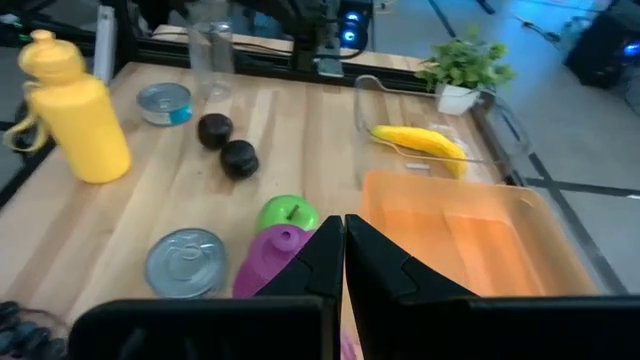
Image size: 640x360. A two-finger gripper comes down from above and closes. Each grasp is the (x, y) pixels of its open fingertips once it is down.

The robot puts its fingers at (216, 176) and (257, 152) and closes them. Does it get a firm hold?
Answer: Yes

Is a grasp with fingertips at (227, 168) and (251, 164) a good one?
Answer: No

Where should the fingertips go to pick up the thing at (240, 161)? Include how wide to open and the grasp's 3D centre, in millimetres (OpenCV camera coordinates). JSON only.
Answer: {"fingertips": [[212, 166], [265, 163]], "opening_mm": 76, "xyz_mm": [-116, -18, 479]}

